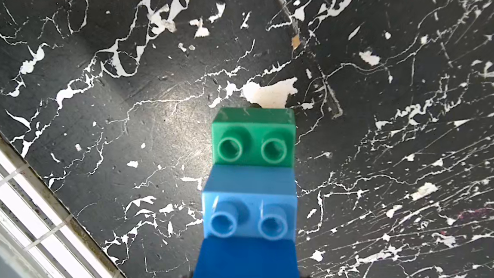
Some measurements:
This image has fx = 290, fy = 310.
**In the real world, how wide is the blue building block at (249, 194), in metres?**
0.032 metres.

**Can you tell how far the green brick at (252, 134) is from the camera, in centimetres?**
11.3 centimetres.

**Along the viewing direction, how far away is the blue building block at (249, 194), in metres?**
0.097 metres.

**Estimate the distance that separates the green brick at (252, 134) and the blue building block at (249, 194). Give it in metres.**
0.025 metres.

